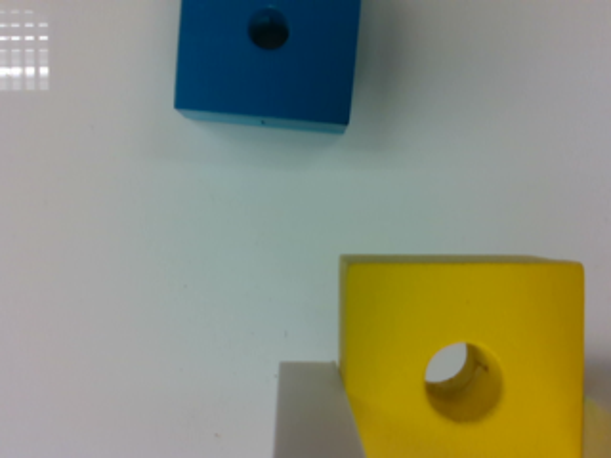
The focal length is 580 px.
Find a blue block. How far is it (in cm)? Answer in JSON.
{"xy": [262, 63], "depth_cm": 22.1}
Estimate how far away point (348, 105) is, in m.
0.22
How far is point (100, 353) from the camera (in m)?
0.25
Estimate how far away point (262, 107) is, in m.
0.22
